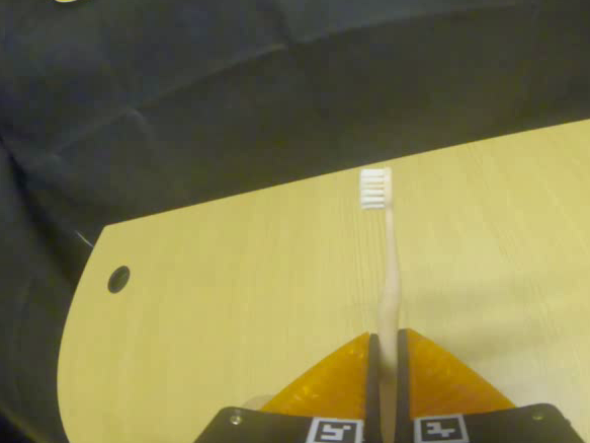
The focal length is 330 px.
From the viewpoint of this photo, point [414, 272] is 0.278 m away.
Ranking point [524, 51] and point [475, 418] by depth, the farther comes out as point [524, 51].
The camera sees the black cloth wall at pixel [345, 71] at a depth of 0.350 m.
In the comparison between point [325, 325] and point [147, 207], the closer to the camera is point [325, 325].
